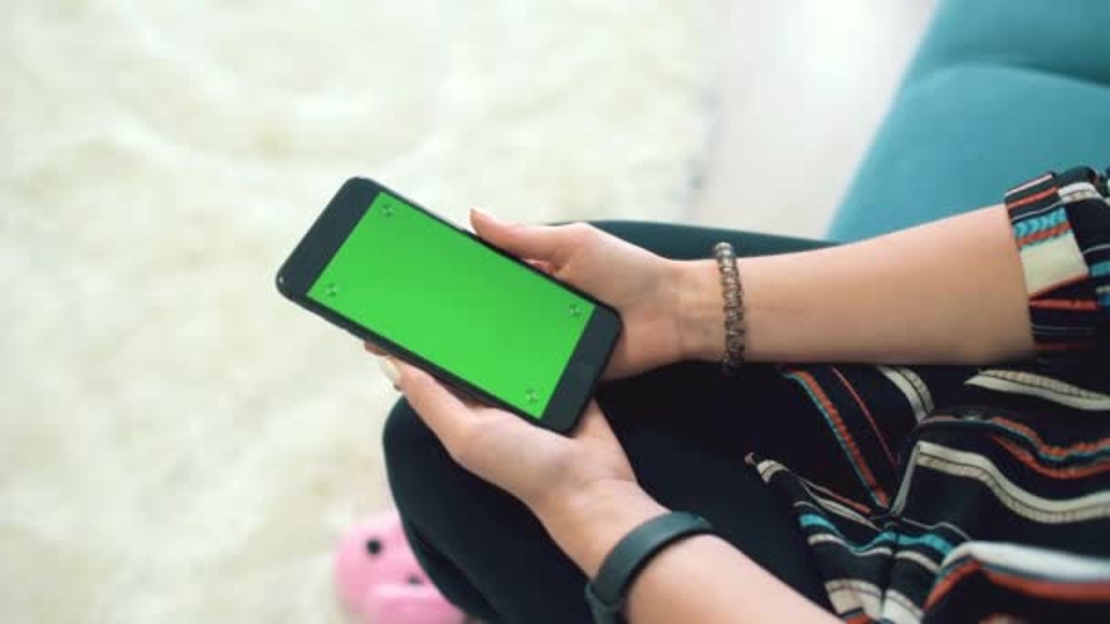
> longest dimension the smartphone
No need to be exact. Don't use digits.
fifteen centimetres
> For a two-finger grasp, how wide is the smartphone? No need to be exact. Don't use digits.
six centimetres
> Give the depth of the smartphone relative to the camera. No need to be exact. Don't use digits.
forty-three centimetres
